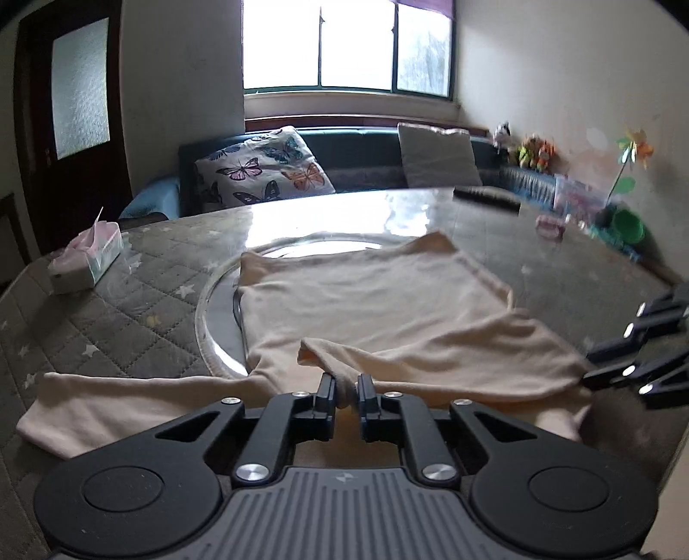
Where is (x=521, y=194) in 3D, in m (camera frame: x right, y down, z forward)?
(1.267, -0.786, 1.976)

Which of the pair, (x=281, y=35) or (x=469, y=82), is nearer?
(x=281, y=35)

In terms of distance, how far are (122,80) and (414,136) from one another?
6.259 feet

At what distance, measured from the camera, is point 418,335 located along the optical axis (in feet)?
0.929

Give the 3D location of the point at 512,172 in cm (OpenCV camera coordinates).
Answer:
(127.2, -100.1, 206.4)

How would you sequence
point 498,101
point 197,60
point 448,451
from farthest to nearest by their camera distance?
1. point 498,101
2. point 197,60
3. point 448,451

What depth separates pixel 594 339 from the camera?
0.276 m

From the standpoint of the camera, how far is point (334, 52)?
2.133m

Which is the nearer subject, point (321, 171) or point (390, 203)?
point (390, 203)

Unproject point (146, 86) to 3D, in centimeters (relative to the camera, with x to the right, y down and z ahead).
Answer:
(-117.8, -127.8, 128.4)

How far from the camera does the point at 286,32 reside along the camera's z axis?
74.74 inches

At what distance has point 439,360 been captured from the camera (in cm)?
23.1

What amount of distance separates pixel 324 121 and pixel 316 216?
189.3 cm

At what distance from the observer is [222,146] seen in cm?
154.7

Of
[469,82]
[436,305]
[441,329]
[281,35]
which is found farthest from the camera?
[469,82]

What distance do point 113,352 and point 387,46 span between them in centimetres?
315.6

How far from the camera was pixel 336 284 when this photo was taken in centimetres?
35.4

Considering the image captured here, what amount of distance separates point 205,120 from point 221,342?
73.30 inches

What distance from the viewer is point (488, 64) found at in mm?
2054

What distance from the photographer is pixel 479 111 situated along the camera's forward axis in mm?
2395

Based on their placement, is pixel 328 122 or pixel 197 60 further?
pixel 328 122

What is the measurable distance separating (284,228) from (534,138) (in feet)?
7.818

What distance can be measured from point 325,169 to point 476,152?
117.8cm
